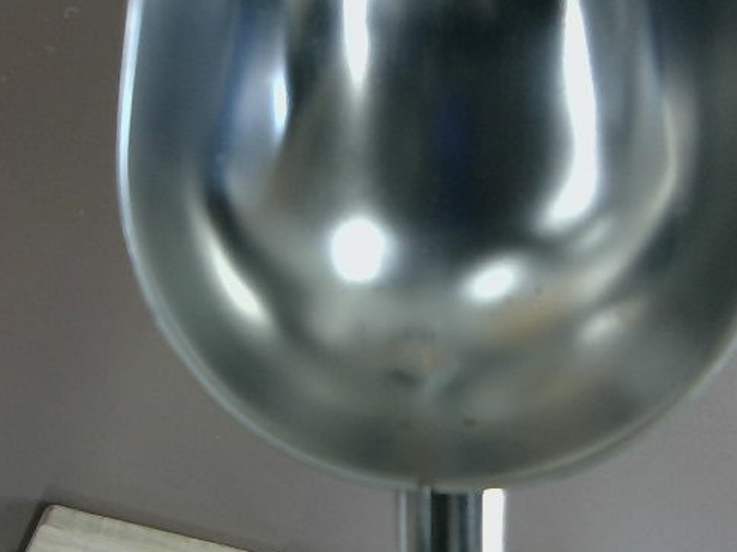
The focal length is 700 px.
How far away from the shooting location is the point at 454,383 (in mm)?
94

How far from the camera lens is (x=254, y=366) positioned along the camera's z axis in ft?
0.323

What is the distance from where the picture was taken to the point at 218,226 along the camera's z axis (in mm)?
104

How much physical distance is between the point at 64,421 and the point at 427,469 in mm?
384

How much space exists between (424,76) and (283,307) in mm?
38

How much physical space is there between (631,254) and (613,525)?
0.486m

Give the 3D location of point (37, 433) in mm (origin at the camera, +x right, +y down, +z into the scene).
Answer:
(-197, 93, 419)

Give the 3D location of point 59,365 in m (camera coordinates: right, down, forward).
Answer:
(-0.174, 0.050, 0.397)

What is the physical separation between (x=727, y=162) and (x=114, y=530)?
44.7 cm

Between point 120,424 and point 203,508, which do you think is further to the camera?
point 203,508

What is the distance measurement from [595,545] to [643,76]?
1.669ft

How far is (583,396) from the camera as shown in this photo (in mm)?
97

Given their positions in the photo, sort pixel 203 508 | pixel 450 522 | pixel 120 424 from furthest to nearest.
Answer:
pixel 203 508 → pixel 120 424 → pixel 450 522

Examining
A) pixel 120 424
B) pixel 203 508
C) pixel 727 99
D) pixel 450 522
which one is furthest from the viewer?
pixel 203 508

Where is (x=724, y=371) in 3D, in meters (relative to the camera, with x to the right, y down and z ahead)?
(0.235, 0.063, 0.460)

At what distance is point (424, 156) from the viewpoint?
0.099 m

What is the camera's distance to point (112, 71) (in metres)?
0.320

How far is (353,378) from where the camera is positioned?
9.5 centimetres

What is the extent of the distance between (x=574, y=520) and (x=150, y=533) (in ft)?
0.984

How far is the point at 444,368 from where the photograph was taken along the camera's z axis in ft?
0.311

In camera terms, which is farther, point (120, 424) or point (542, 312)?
point (120, 424)

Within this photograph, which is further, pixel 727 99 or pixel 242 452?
pixel 242 452

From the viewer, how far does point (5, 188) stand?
343 mm
